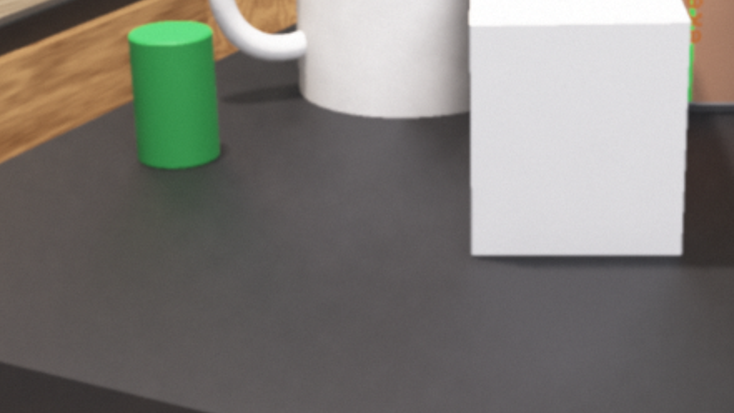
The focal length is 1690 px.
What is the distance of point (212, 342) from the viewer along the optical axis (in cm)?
46.6

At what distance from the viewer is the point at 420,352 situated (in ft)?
1.499

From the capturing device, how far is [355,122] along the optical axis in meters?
0.644

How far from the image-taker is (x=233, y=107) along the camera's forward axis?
66.7cm

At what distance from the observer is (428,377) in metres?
0.443

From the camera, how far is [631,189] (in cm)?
50.6

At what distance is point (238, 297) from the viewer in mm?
494
